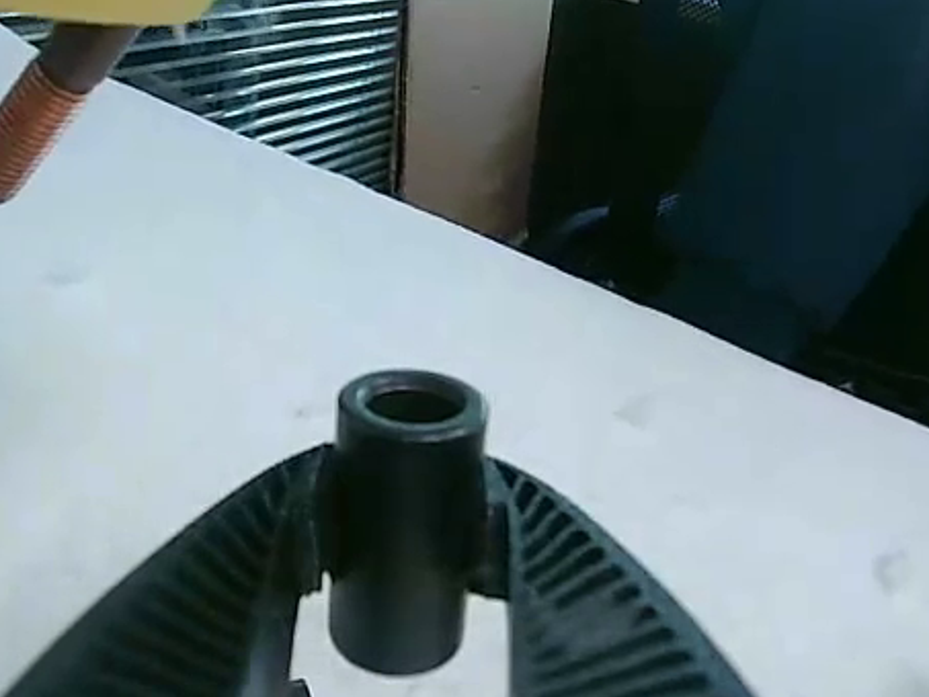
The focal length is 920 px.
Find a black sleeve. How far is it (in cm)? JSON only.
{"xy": [409, 447], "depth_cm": 11.2}
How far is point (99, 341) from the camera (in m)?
0.377
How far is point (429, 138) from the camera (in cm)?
119.0
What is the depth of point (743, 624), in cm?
29.9
